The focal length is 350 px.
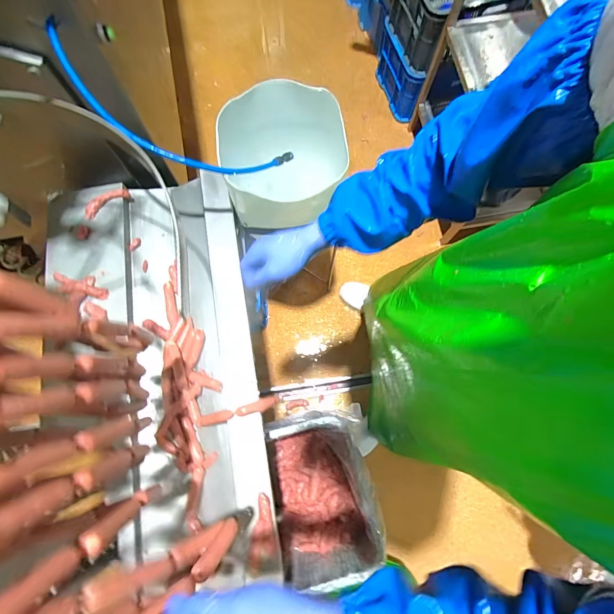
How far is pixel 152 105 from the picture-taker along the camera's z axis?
1333mm

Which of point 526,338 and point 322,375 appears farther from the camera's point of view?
point 322,375

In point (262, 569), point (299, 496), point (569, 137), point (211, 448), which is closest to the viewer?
point (569, 137)

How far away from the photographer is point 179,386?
75.3cm

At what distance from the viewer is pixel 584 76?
0.212 meters

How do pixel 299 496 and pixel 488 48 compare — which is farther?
pixel 488 48

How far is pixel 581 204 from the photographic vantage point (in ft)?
0.642

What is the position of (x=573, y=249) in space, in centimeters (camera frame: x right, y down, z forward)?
(16.2, -3.5, 21.0)

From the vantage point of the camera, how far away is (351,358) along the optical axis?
1.411 meters

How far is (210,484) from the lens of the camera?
2.401ft

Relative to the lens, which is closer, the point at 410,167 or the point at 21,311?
the point at 21,311

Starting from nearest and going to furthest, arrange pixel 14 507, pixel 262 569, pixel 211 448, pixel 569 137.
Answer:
pixel 569 137, pixel 14 507, pixel 262 569, pixel 211 448

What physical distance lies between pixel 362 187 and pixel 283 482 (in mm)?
833

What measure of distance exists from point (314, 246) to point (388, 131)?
57.84 inches

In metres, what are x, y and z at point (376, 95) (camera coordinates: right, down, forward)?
(0.343, -1.041, 1.703)

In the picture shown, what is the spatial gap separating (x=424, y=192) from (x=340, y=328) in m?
1.056

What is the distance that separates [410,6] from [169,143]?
1053 millimetres

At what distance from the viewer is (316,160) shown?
91.4 centimetres

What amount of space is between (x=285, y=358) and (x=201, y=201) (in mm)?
730

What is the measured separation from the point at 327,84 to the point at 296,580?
1.998 m

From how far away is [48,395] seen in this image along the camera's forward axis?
1.142 ft

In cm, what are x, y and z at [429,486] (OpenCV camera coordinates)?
(46.1, 67.6, 130.0)

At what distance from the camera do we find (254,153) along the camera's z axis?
863 millimetres
